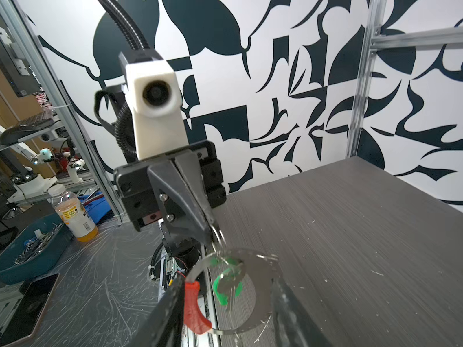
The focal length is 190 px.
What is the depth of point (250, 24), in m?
0.60
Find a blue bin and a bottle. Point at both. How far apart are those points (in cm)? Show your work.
Blue bin: at (9, 273), depth ≈ 53.4 cm
Bottle: at (69, 207), depth ≈ 61.2 cm
Difference across the image ≈ 19.0 cm
Depth difference = 61.2 - 53.4 = 7.8 cm
Total distance = sqrt(difference across the image^2 + depth difference^2) = sqrt(19.0^2 + 7.8^2) = 20.5 cm
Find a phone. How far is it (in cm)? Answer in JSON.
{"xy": [22, 327], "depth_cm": 45.8}
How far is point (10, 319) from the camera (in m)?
0.48
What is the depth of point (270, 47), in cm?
64.0
